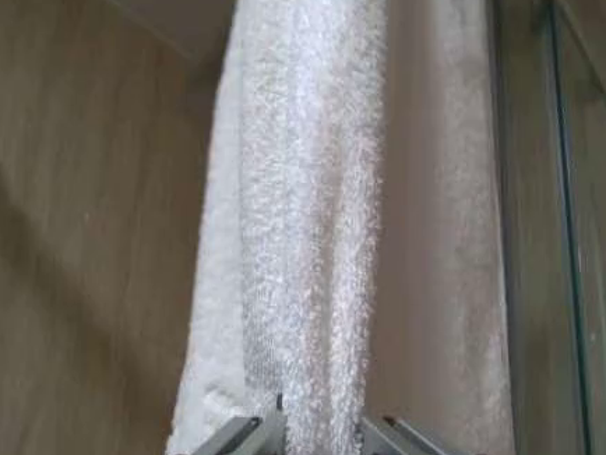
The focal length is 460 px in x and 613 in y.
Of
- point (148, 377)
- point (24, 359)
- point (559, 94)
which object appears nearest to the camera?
point (559, 94)

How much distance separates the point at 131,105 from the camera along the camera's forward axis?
1012 millimetres

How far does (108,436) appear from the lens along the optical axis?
0.86 meters

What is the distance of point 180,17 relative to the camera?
1.02m

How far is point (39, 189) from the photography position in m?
0.86

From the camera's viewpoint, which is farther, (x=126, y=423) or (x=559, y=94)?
(x=126, y=423)

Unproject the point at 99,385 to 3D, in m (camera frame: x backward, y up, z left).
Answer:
(-0.873, -0.234, 0.402)

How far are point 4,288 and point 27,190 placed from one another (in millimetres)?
144

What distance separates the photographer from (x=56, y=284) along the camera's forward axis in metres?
0.85

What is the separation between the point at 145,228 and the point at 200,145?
8.55 inches

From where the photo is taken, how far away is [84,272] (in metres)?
0.89

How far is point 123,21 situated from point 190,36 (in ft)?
0.49

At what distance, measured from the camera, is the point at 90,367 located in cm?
86.7

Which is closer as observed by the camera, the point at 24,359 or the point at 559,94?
the point at 559,94

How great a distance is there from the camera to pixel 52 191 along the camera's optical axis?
874 millimetres

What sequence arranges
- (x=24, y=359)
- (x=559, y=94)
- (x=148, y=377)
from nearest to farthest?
(x=559, y=94) → (x=24, y=359) → (x=148, y=377)

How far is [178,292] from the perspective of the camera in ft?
3.34

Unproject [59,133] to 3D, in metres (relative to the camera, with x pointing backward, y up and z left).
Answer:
(-0.898, 0.142, 0.488)

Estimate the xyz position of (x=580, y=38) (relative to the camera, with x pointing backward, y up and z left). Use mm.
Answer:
(-440, 134, -262)

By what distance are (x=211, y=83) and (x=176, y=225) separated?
302mm

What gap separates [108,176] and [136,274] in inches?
6.52

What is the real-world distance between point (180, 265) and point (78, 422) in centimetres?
32.4
